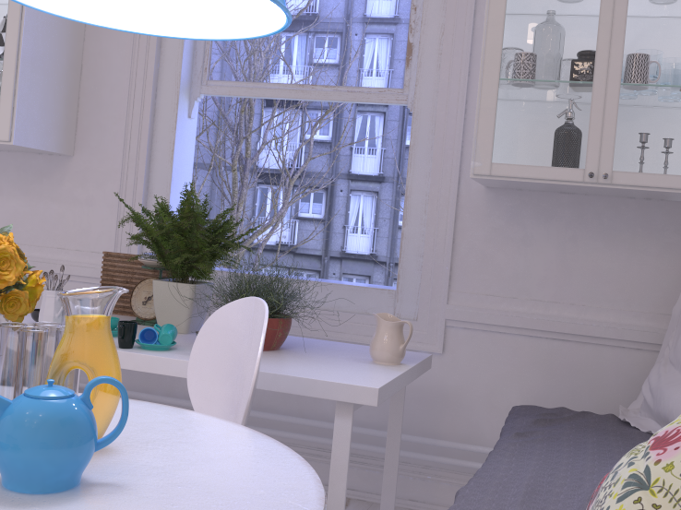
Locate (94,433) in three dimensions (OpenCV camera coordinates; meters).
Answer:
(-0.35, 0.25, 1.18)

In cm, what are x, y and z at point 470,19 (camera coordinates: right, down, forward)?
(49, -89, 307)

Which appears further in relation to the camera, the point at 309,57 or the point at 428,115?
the point at 309,57

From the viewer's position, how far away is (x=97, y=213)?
3.57 m

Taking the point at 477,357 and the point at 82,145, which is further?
the point at 82,145

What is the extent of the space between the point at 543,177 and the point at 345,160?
4.19 metres

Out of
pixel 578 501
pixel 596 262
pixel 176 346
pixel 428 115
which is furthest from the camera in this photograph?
pixel 428 115

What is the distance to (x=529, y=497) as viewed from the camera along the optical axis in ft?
5.77

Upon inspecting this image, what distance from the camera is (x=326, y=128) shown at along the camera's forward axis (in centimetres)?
678

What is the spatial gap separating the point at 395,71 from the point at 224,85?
29.8 inches

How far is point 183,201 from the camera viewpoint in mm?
2690

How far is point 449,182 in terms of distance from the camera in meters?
3.11

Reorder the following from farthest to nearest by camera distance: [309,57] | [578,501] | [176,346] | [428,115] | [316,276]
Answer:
[316,276]
[309,57]
[428,115]
[176,346]
[578,501]

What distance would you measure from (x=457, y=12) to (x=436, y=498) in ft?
6.08

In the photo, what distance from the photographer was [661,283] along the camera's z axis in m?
2.89

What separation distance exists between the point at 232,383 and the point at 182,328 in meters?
0.84

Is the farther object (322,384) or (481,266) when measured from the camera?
(481,266)

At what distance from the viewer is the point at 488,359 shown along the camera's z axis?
10.1 feet

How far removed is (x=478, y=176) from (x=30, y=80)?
1.84m

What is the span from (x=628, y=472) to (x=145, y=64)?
287cm

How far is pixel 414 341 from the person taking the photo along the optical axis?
10.3ft

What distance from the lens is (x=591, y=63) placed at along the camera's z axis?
2.58 meters

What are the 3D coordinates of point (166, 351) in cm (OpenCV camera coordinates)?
(-51, 28, 243)
